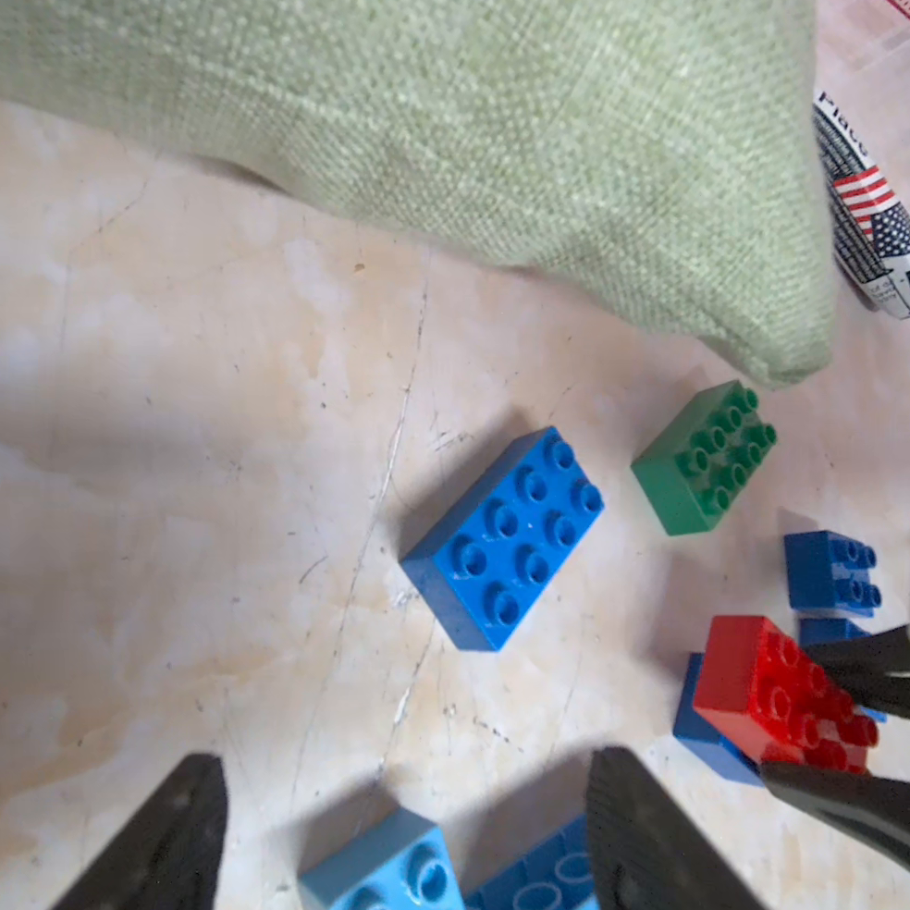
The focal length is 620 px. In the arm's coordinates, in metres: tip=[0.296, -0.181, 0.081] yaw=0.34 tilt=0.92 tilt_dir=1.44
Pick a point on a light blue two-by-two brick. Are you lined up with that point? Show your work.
Light blue two-by-two brick: at (392, 898)
Spot straight below the gripper: (253, 733)
Gap right in the picture ≈ 0.029 m
Gap up in the picture ≈ -0.032 m
Picture right, in the arm's axes = (cos(yaw), sin(yaw)) = (cos(0.34), sin(0.34)) = (0.943, 0.333)
Picture up, in the arm's axes = (-sin(yaw), cos(yaw)) = (-0.333, 0.943)
Move = gap right * picture right + gap up * picture up = 0.029 * (0.943, 0.333) + (-0.032) * (-0.333, 0.943) = (0.038, -0.021) m
New position = tip + move = (0.296, -0.181) + (0.038, -0.021) = (0.334, -0.202) m
Distance to move = sqrt(0.038^2 + (-0.021)^2) = 0.043 m
Lined up (within 0.02 m)? 0.043 >= 0.02, so no
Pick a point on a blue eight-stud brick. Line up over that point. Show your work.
Blue eight-stud brick: at (507, 537)
Spot straight below the gripper: (253, 733)
Gap right in the picture ≈ 0.063 m
Gap up in the picture ≈ 0.047 m
Picture right, in the arm's axes = (cos(yaw), sin(yaw)) = (cos(0.34), sin(0.34)) = (0.943, 0.333)
Picture up, in the arm's axes = (-sin(yaw), cos(yaw)) = (-0.333, 0.943)
Move = gap right * picture right + gap up * picture up = 0.063 * (0.943, 0.333) + 0.047 * (-0.333, 0.943) = (0.044, 0.065) m
New position = tip + move = (0.296, -0.181) + (0.044, 0.065) = (0.340, -0.116) m
Distance to move = sqrt(0.044^2 + 0.065^2) = 0.078 m
Lined up before the move (within 0.02 m)? 0.078 >= 0.02, so no
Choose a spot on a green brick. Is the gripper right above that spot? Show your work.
Green brick: at (704, 456)
Spot straight below the gripper: (253, 733)
Gap right in the picture ≈ 0.160 m
Gap up in the picture ≈ 0.082 m
Picture right, in the arm's axes = (cos(yaw), sin(yaw)) = (cos(0.34), sin(0.34)) = (0.943, 0.333)
Picture up, in the arm's axes = (-sin(yaw), cos(yaw)) = (-0.333, 0.943)
Move = gap right * picture right + gap up * picture up = 0.160 * (0.943, 0.333) + 0.082 * (-0.333, 0.943) = (0.124, 0.131) m
New position = tip + move = (0.296, -0.181) + (0.124, 0.131) = (0.420, -0.050) m
Distance to move = sqrt(0.124^2 + 0.131^2) = 0.180 m
Lined up (within 0.02 m)? 0.180 >= 0.02, so no
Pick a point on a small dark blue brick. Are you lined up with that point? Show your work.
Small dark blue brick: at (830, 566)
Spot straight below the gripper: (253, 733)
Gap right in the picture ≈ 0.244 m
Gap up in the picture ≈ 0.049 m
Picture right, in the arm's axes = (cos(yaw), sin(yaw)) = (cos(0.34), sin(0.34)) = (0.943, 0.333)
Picture up, in the arm's axes = (-sin(yaw), cos(yaw)) = (-0.333, 0.943)
Move = gap right * picture right + gap up * picture up = 0.244 * (0.943, 0.333) + 0.049 * (-0.333, 0.943) = (0.214, 0.127) m
New position = tip + move = (0.296, -0.181) + (0.214, 0.127) = (0.510, -0.054) m
Distance to move = sqrt(0.214^2 + 0.127^2) = 0.249 m
Lined up (within 0.02 m)? 0.249 >= 0.02, so no
